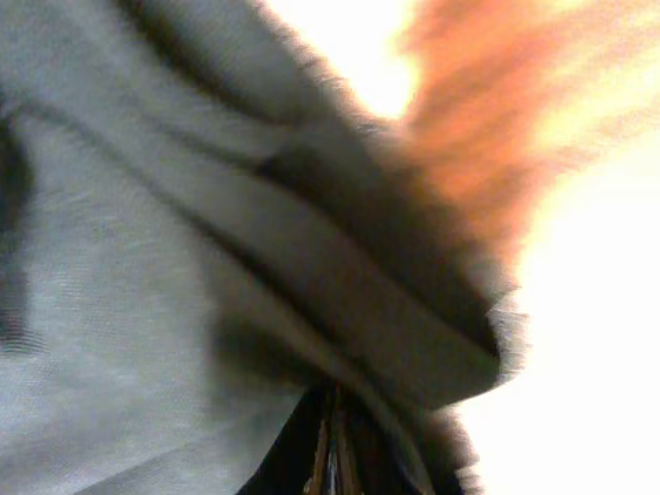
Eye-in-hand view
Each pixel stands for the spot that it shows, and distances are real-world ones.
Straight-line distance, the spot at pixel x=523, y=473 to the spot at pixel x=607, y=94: 0.08 m.
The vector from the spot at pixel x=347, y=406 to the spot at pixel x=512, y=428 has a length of 0.04 m.
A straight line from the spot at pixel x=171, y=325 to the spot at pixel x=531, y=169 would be 0.08 m long.
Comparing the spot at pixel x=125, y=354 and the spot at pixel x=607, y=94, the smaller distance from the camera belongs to the spot at pixel x=607, y=94.
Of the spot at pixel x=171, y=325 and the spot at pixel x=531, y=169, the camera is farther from the spot at pixel x=171, y=325.
